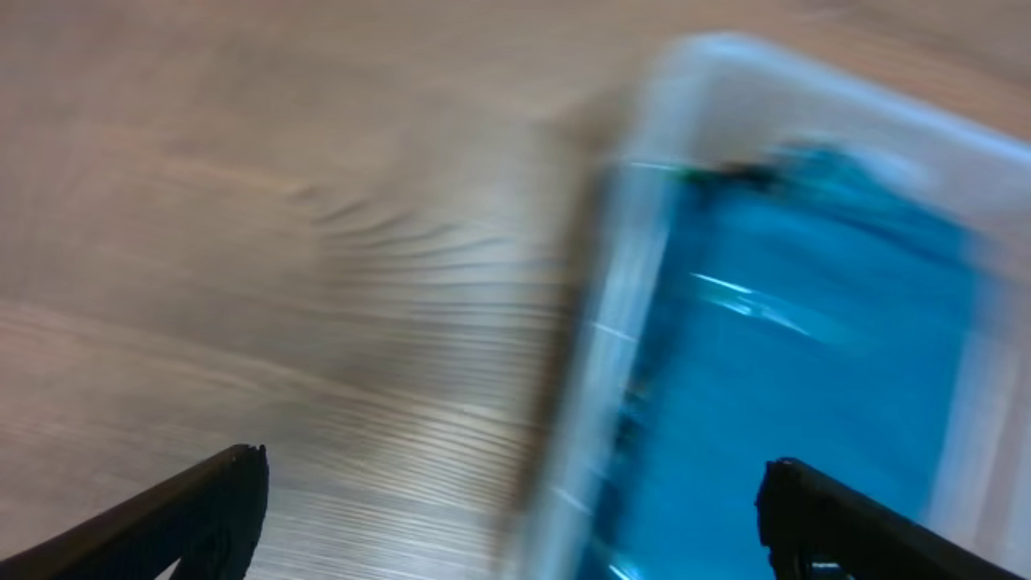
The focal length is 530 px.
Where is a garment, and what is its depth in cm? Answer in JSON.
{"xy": [811, 319], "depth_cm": 26.5}
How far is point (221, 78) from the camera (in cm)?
33.6
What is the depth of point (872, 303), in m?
0.27
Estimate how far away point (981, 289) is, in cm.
27.3
